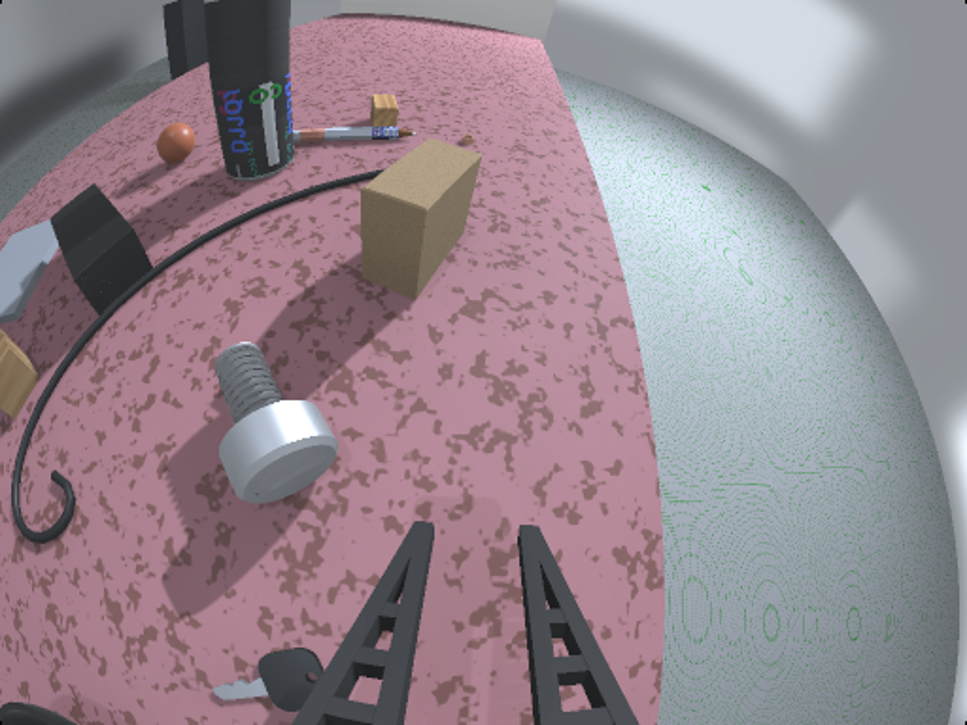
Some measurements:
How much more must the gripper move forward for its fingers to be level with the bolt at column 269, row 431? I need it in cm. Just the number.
1.2
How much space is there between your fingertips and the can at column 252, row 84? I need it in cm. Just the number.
24.8
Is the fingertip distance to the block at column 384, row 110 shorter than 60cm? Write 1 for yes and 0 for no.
1
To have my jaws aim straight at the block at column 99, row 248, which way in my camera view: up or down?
up
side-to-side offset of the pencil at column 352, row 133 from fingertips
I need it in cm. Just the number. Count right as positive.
-10.2
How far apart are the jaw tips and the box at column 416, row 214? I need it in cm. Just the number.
11.1
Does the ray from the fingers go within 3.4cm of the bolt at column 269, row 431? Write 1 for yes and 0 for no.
0
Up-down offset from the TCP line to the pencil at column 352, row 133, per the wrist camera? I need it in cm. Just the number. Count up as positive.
16.9
